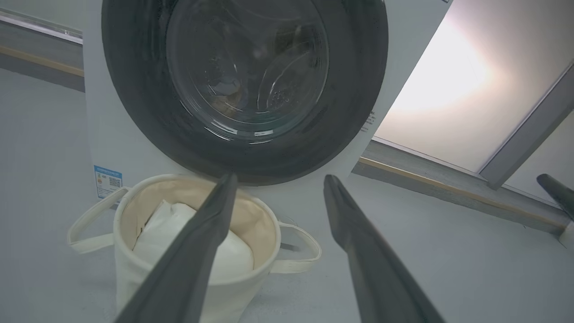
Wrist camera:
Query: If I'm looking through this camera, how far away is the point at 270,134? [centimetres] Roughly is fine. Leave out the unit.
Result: 50
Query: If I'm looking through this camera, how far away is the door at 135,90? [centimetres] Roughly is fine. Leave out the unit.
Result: 40
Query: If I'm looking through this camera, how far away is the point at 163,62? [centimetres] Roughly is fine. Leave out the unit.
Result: 41
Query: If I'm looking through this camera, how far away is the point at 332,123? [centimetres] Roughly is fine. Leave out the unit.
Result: 44
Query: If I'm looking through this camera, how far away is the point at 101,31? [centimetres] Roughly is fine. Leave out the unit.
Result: 37
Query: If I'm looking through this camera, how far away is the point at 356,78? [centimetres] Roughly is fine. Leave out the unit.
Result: 40
